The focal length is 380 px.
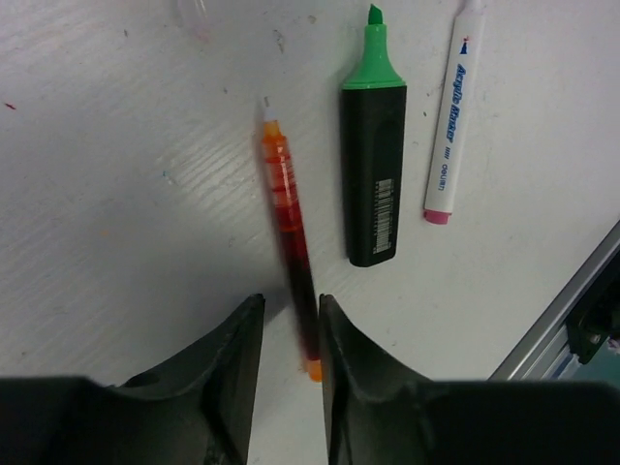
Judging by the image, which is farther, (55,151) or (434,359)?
(434,359)

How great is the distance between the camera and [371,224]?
0.16 meters

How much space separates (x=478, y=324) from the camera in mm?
249

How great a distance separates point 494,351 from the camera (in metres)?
0.27

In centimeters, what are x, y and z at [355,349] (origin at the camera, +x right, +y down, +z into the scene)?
(0.9, 2.7, 9.1)

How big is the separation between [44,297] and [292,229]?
0.271 feet

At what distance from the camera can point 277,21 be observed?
125 millimetres

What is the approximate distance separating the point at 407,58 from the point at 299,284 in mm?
105

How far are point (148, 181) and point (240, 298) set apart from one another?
56 mm

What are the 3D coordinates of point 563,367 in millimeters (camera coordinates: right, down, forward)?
(226, 121, 341)

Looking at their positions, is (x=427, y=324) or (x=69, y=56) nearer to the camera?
(x=69, y=56)

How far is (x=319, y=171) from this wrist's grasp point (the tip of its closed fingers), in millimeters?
51

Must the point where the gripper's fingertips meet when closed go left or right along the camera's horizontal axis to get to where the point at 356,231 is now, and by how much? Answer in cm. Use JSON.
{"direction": "right", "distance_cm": 2.5}

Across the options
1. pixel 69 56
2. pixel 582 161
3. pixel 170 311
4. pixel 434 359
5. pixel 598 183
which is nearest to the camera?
pixel 69 56

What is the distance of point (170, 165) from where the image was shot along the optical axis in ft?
0.40

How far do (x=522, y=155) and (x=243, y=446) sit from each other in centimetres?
21.3

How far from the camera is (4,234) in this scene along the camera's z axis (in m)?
0.10

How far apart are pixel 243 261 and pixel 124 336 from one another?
4.8 cm

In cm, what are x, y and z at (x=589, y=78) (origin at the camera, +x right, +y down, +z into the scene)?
(17.4, -10.0, 23.8)

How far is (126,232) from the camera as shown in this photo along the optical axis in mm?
119

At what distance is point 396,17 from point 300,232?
0.308 ft

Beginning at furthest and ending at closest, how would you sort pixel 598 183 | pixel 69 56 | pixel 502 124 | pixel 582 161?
pixel 598 183
pixel 582 161
pixel 502 124
pixel 69 56

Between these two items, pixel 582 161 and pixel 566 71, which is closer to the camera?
pixel 566 71

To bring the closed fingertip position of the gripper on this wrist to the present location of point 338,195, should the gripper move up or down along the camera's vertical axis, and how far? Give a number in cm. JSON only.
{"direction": "up", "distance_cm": 4.1}

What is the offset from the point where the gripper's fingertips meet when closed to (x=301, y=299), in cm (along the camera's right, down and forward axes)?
(0.2, 0.3, 1.2)

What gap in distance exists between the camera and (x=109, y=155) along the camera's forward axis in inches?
4.35

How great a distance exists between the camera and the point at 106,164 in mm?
111
